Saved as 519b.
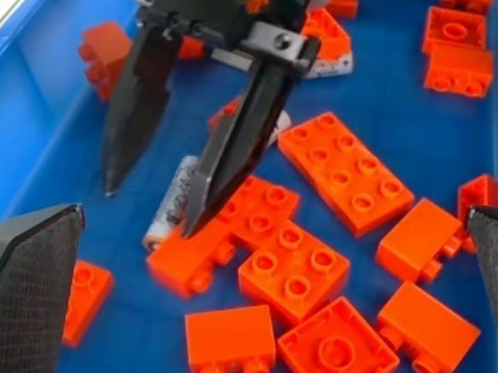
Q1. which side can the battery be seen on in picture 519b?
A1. Left

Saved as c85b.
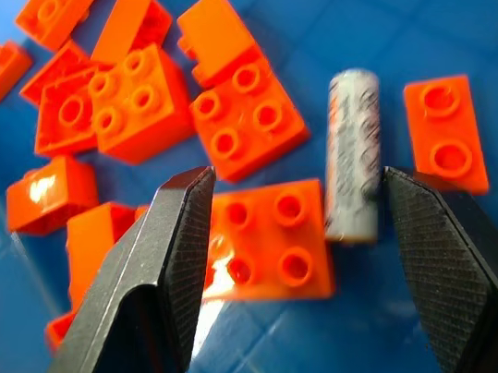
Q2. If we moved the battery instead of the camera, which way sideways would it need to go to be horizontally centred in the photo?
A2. Left

